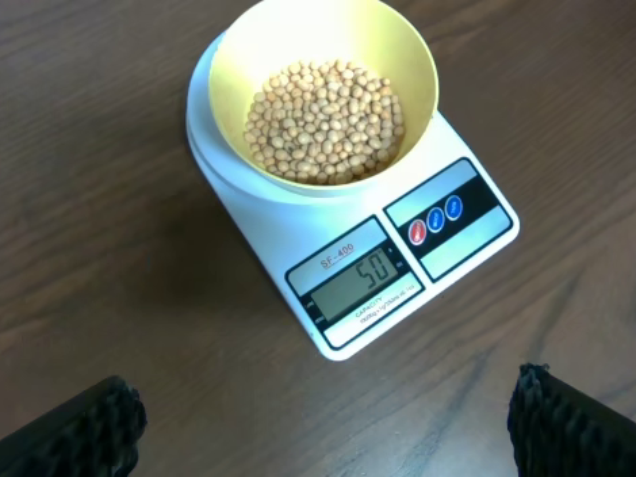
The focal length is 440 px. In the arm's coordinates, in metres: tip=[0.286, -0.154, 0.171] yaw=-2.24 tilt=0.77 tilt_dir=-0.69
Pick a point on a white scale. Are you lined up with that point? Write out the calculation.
White scale: at (367, 251)
Spot straight below the gripper: (315, 391)
Error right in the picture: about 0.030 m
Error up in the picture: about 0.082 m
Picture right, in the arm's axes = (cos(yaw), sin(yaw)) = (cos(-2.24), sin(-2.24)) = (-0.620, -0.784)
Picture up, in the arm's axes = (-sin(yaw), cos(yaw)) = (0.784, -0.620)
Move = error right * picture right + error up * picture up = 0.030 * (-0.620, -0.784) + 0.082 * (0.784, -0.620) = (0.046, -0.074) m
Target = tip + move = (0.286, -0.154) + (0.046, -0.074) = (0.332, -0.228) m
Length of the move = sqrt(0.046^2 + (-0.074)^2) = 0.087 m
Lined up (within 0.02 m)? 0.087 >= 0.02, so no
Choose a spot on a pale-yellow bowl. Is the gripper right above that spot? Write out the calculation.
Pale-yellow bowl: at (288, 31)
Spot straight below the gripper: (315, 391)
Error right in the picture: about -0.021 m
Error up in the picture: about 0.201 m
Picture right, in the arm's axes = (cos(yaw), sin(yaw)) = (cos(-2.24), sin(-2.24)) = (-0.620, -0.784)
Picture up, in the arm's axes = (-sin(yaw), cos(yaw)) = (0.784, -0.620)
Move = error right * picture right + error up * picture up = -0.021 * (-0.620, -0.784) + 0.201 * (0.784, -0.620) = (0.171, -0.108) m
Target = tip + move = (0.286, -0.154) + (0.171, -0.108) = (0.457, -0.262) m
Length of the move = sqrt(0.171^2 + (-0.108)^2) = 0.202 m
Lined up (within 0.02 m)? 0.202 >= 0.02, so no
